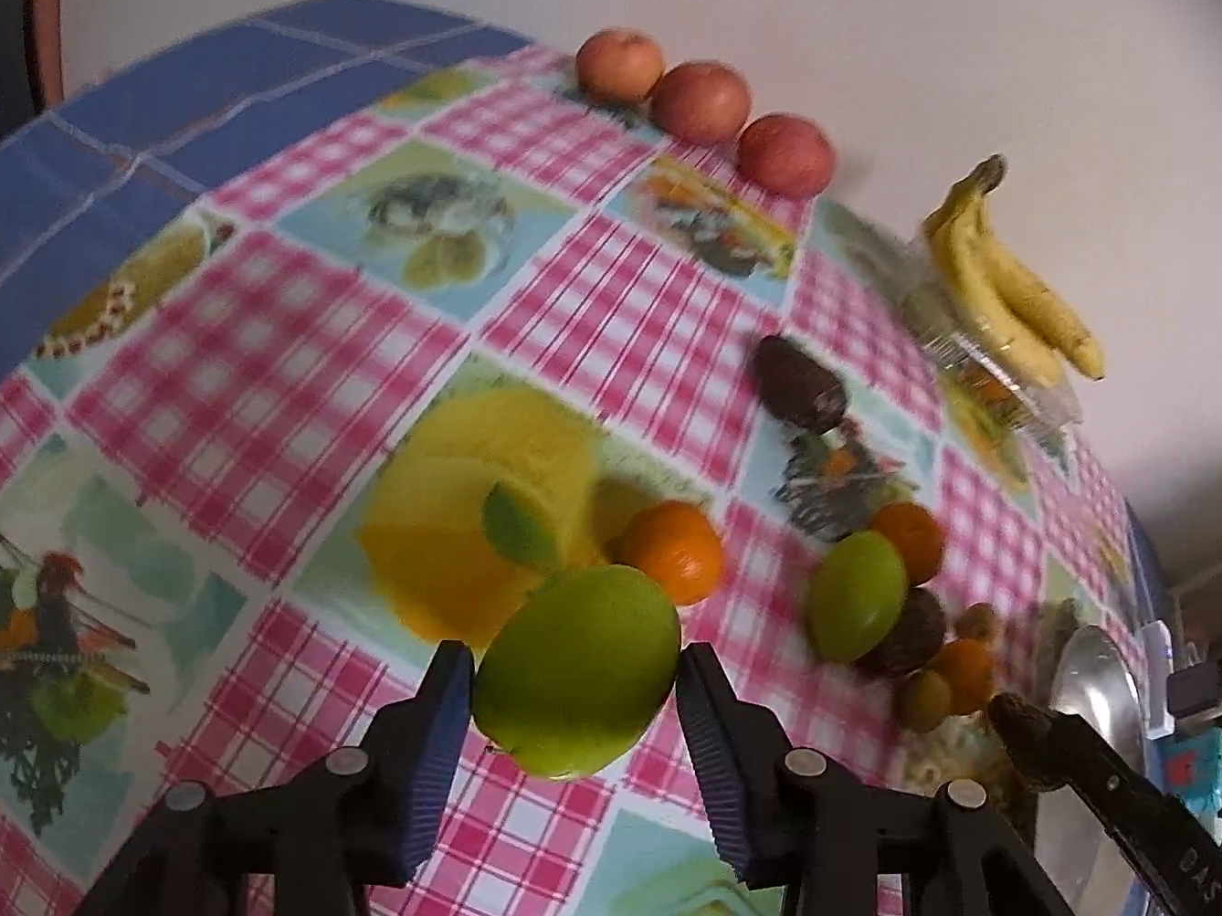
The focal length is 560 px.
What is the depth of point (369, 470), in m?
0.18
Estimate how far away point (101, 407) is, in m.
0.15
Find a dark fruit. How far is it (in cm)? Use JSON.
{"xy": [916, 636], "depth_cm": 19.4}
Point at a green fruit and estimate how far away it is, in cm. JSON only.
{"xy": [576, 673], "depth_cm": 10.4}
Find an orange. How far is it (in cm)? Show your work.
Position in the image: (668, 542)
Edge pixels: (634, 516), (720, 580)
Size in the image = √((720 - 634)² + (580 - 516)²) = 107 px
True size ≈ 3.5 cm
Distance = focal length · true size / size in the image = 560 · 3.5 / 107 = 18.3 cm
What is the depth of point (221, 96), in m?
0.25
